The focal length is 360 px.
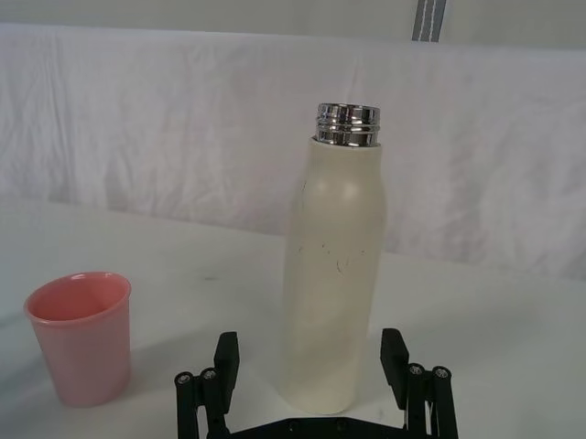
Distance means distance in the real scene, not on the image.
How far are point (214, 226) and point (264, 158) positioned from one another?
0.14 meters

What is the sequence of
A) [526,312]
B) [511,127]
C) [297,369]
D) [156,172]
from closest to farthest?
[297,369]
[526,312]
[511,127]
[156,172]

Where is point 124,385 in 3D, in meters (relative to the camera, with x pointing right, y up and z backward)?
(-0.140, -0.130, -0.290)

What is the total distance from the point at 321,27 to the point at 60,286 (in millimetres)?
686

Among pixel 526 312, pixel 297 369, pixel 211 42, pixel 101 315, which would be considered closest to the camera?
pixel 101 315

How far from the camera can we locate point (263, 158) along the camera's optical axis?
0.61 meters

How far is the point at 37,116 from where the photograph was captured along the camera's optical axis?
2.231 feet

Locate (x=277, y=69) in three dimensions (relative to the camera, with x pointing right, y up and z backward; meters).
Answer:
(-0.030, 0.245, -0.562)

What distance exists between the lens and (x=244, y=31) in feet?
2.51

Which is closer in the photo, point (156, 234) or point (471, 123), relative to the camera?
point (471, 123)

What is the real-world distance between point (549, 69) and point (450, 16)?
0.872 ft

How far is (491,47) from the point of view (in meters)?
0.51

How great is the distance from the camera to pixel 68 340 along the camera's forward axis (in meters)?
0.24

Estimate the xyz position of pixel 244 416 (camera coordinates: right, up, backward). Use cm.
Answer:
(-4.0, -14.6, -27.4)

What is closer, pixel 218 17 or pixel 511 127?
pixel 511 127

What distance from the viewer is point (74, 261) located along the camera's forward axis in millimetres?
478

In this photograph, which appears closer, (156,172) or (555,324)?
(555,324)

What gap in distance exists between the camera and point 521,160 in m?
0.54

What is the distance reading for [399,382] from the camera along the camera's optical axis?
15.3 centimetres

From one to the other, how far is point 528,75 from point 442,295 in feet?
1.10

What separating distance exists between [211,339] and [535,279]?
0.45 metres

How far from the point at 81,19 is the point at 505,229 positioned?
98.8 cm

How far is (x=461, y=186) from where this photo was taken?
56.4 centimetres
